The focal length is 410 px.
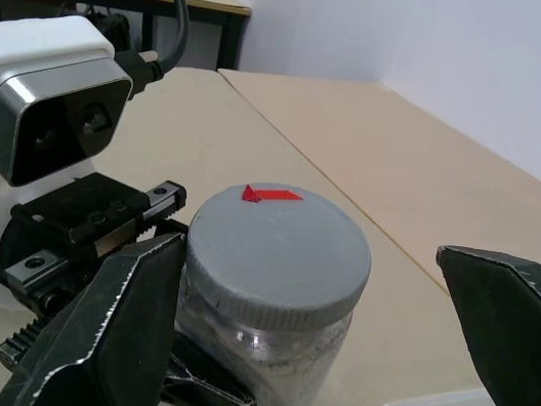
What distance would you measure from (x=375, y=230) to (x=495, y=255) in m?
0.326

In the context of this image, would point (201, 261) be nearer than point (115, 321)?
No

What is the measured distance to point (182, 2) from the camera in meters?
0.201

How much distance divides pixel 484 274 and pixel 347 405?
0.184 m

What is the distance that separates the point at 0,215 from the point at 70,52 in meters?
0.064

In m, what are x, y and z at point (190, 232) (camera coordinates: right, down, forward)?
(-0.019, 0.007, 0.095)

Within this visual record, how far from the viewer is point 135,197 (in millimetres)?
163

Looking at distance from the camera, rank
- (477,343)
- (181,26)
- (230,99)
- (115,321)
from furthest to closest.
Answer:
(230,99)
(181,26)
(477,343)
(115,321)

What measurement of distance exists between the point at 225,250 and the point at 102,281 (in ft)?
0.095

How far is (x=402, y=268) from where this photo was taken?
1.176ft

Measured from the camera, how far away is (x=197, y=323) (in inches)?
4.25

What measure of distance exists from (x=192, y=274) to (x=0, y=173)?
79 millimetres

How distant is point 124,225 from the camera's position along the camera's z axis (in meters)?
0.154

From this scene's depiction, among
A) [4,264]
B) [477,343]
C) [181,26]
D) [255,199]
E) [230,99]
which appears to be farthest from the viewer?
[230,99]

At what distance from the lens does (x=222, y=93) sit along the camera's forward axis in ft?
2.097

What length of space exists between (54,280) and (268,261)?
7.9 centimetres

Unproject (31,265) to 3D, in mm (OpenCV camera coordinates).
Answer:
(-79, 20, 135)

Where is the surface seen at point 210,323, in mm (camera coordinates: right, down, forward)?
(-15, 30, 101)

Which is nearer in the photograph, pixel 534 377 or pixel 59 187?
pixel 534 377

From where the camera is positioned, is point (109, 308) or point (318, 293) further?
point (318, 293)

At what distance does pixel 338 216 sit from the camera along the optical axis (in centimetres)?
11.9

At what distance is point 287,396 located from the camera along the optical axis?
0.361ft

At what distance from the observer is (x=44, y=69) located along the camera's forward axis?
116 mm
